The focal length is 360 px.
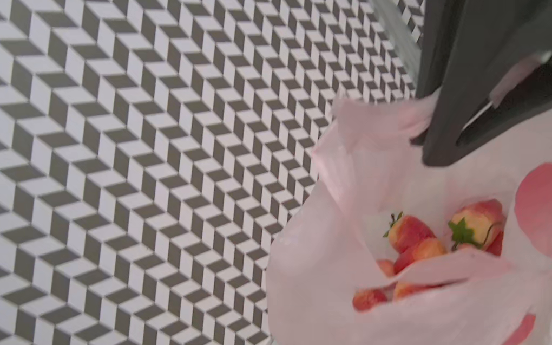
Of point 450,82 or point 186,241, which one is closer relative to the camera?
point 450,82

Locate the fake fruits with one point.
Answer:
(410,233)

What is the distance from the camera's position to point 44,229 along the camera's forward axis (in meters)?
0.467

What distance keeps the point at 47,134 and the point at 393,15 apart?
628 millimetres

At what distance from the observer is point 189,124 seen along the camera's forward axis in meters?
0.553

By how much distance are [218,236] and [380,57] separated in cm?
46.4

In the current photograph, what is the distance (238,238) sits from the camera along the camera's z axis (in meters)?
0.576

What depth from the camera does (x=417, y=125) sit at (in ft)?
0.500

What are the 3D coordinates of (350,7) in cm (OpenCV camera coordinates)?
(15.0, -28.6, 70.8)

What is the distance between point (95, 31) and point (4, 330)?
0.335 meters

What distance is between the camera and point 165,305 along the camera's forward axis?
0.520 m

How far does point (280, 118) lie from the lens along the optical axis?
62.3 centimetres

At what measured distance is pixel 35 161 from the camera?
0.467 m

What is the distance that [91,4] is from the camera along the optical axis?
50.5 cm

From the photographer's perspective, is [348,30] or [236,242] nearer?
[236,242]

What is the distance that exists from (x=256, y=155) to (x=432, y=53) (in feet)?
1.564

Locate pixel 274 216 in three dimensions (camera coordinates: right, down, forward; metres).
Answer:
(0.004, 0.072, 0.607)

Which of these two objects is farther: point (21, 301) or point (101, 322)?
point (101, 322)
